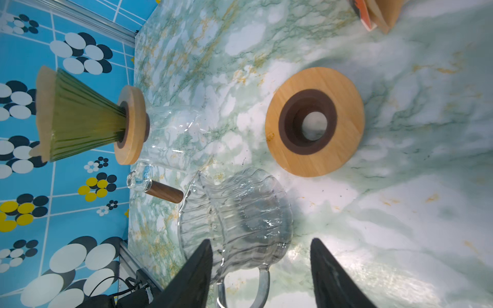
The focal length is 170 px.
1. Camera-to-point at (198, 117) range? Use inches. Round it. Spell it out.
Thirteen inches.
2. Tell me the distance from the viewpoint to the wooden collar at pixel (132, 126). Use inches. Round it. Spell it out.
Eight inches.
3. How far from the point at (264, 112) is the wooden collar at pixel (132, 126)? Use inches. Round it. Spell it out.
Six inches.
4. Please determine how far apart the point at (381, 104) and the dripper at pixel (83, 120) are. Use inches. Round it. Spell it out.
Eleven inches.
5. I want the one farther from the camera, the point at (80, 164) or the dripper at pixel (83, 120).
The point at (80, 164).
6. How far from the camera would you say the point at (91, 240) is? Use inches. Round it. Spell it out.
Twenty-three inches.
